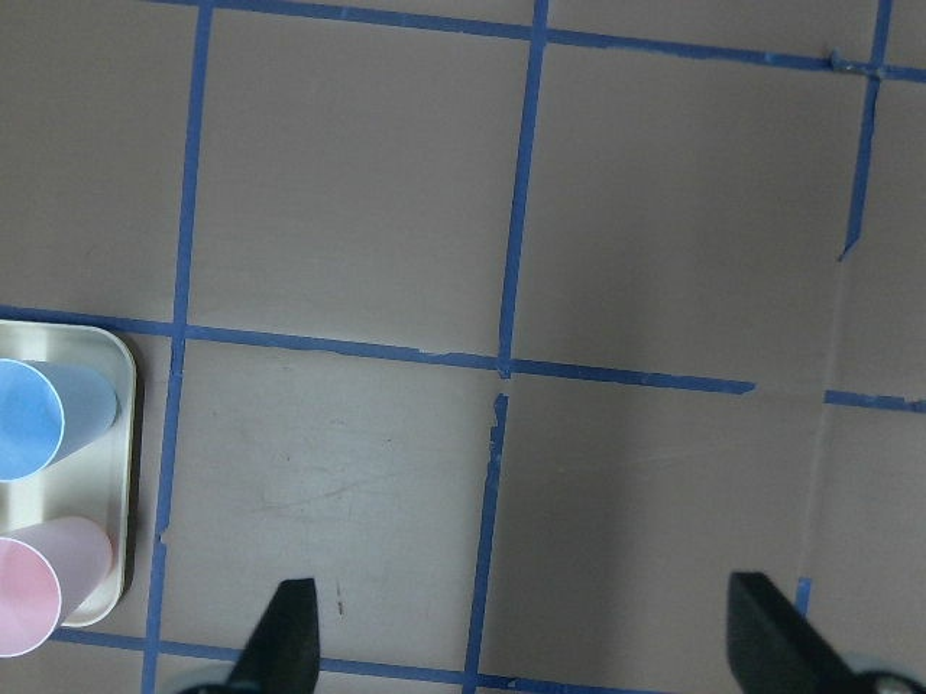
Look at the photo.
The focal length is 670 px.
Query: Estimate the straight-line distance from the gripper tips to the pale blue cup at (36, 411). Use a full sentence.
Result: The pale blue cup at (36, 411) is located 44.7 centimetres from the end effector's fingertips.
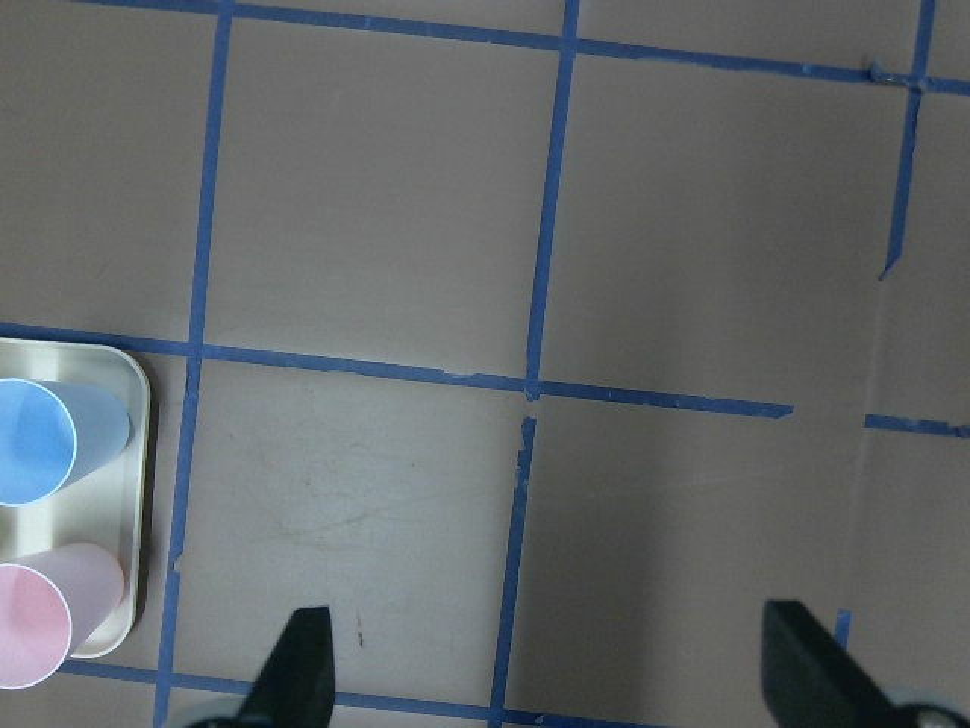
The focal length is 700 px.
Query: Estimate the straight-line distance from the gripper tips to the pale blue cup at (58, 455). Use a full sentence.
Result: The pale blue cup at (58, 455) is located 44.6 centimetres from the end effector's fingertips.
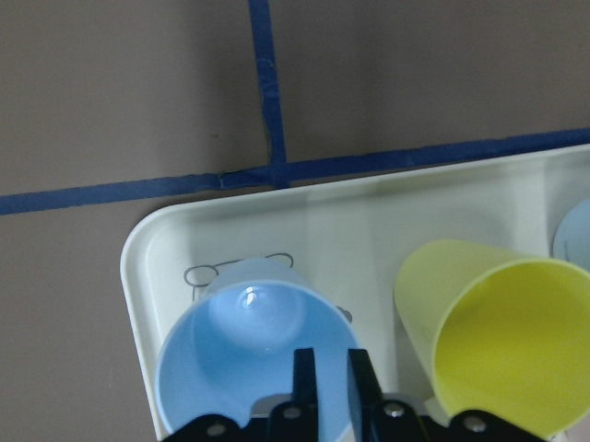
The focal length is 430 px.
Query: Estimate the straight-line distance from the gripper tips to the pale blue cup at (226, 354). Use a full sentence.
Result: The pale blue cup at (226, 354) is located 7.4 centimetres from the end effector's fingertips.
